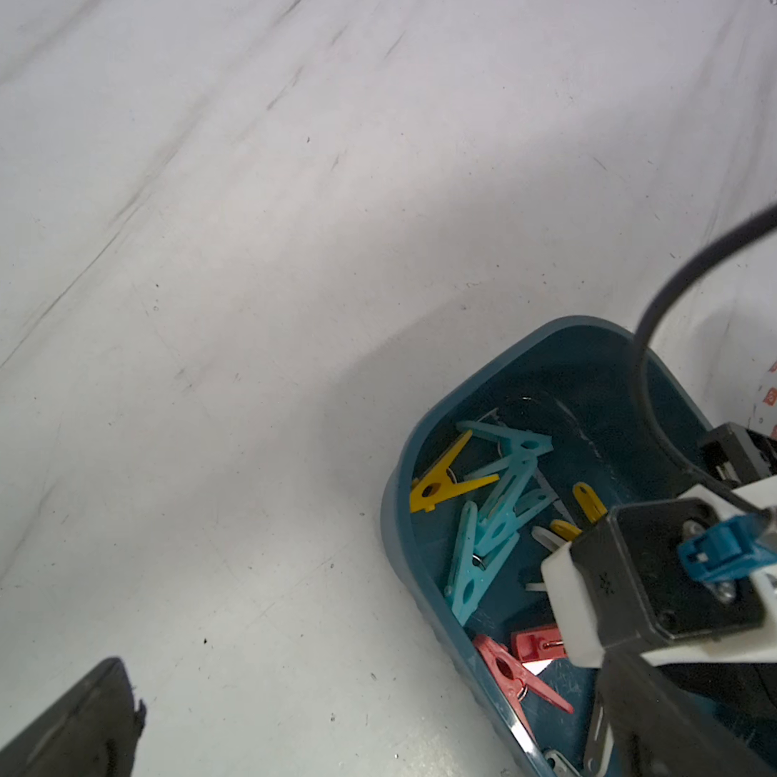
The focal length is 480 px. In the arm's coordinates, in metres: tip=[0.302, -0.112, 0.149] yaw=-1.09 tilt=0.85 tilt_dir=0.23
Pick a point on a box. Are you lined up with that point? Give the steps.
Box: pixel (398, 505)
Where the gripper would land if it went straight down: (270, 622)
Offset right in the picture ~ 0.040 m
Offset up in the picture ~ 0.041 m
Picture right, in the arm's axes = (cos(yaw), sin(yaw)) = (cos(-1.09), sin(-1.09)) = (0.462, -0.887)
Picture up, in the arm's axes = (-sin(yaw), cos(yaw)) = (0.887, 0.462)
Move = offset right * picture right + offset up * picture up = 0.040 * (0.462, -0.887) + 0.041 * (0.887, 0.462) = (0.055, -0.017) m
New position = tip + move = (0.302, -0.112) + (0.055, -0.017) = (0.357, -0.129) m
Length of the move = sqrt(0.055**2 + (-0.017)**2) = 0.058 m
Lined up (within 0.02 m)? 0.058 >= 0.02, so no
